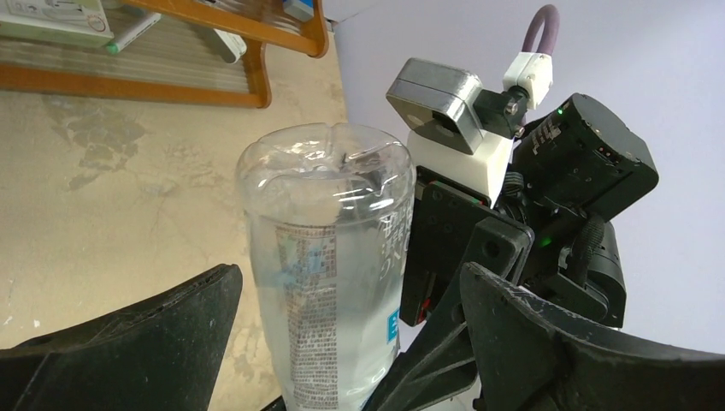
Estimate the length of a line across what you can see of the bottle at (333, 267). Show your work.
Actual size ≈ 5.6 cm
Edges: (252, 267), (403, 267)
Size in the image = 403 − 252 = 151 px
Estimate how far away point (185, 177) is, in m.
0.517
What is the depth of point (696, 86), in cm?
59.0
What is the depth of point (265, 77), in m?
0.617
